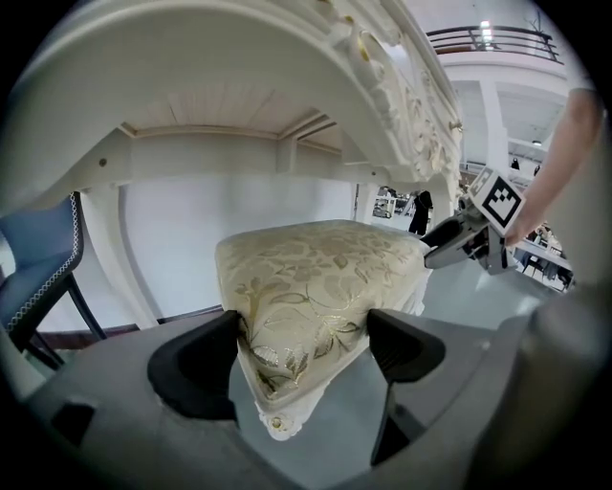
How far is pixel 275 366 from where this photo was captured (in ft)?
0.208

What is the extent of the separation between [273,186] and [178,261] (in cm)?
36.5

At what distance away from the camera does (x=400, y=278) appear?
0.112 m

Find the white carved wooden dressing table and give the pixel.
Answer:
[288, 57]

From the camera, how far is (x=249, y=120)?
0.222 m

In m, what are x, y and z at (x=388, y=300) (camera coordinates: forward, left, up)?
(0.103, -0.067, -0.048)

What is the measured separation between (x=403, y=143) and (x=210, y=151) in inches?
15.84

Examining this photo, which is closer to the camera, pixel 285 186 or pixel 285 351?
pixel 285 351

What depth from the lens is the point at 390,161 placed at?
0.304 feet

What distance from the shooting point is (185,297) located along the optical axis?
359 mm

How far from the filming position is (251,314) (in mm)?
83

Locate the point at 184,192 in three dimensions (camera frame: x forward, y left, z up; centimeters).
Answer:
(29.2, 31.1, 12.6)

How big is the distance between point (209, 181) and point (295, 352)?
41.5cm

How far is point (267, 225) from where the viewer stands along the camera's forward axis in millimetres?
470

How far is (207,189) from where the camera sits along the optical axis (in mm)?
324

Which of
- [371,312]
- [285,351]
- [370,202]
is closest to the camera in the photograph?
[285,351]

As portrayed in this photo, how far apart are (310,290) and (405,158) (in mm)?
123

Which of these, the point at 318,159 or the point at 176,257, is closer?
the point at 176,257
